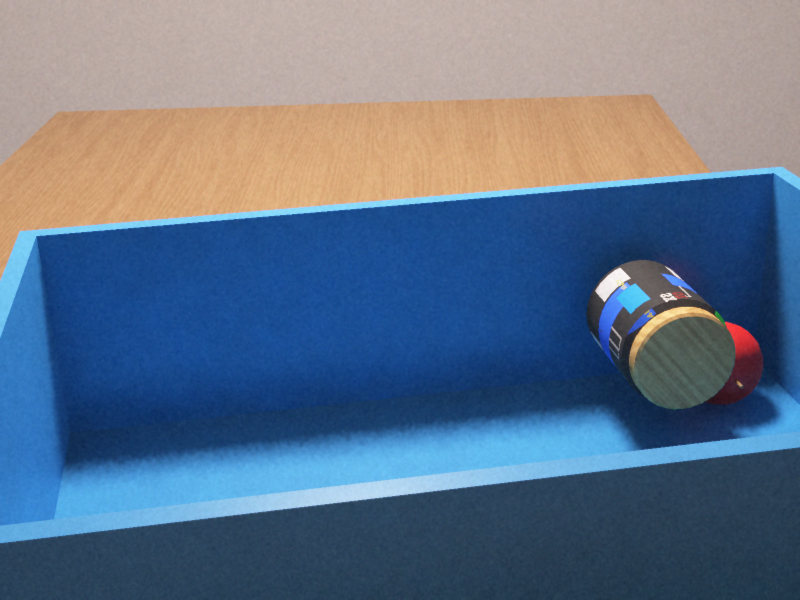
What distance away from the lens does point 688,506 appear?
0.55m

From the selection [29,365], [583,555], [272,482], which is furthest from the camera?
[272,482]

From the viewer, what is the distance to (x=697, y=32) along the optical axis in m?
3.29

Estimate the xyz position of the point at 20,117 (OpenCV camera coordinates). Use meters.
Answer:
(-1.085, -0.522, 3.278)

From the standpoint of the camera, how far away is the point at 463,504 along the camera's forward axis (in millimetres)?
526

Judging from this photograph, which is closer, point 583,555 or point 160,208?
point 583,555

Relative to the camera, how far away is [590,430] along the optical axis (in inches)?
34.87

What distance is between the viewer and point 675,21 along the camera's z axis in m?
3.27

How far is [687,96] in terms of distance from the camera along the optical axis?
3.37m

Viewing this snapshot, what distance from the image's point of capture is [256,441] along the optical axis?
34.91 inches

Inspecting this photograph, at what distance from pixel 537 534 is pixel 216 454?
390mm

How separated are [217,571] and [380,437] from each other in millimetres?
374

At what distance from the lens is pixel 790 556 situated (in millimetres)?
571

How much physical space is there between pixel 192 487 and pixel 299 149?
852 millimetres

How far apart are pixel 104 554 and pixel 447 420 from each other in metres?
0.43

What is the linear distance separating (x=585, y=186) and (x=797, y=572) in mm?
400

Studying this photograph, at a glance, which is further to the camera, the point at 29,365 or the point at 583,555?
the point at 29,365

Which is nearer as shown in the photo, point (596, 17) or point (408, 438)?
point (408, 438)

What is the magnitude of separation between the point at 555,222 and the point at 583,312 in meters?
0.09

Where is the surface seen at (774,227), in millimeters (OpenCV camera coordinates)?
(302, -58, 924)

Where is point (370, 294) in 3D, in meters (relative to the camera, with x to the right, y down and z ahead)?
(-0.023, -0.004, 0.901)

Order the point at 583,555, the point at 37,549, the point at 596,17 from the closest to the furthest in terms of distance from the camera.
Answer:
the point at 37,549 → the point at 583,555 → the point at 596,17

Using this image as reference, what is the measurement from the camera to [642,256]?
927 mm
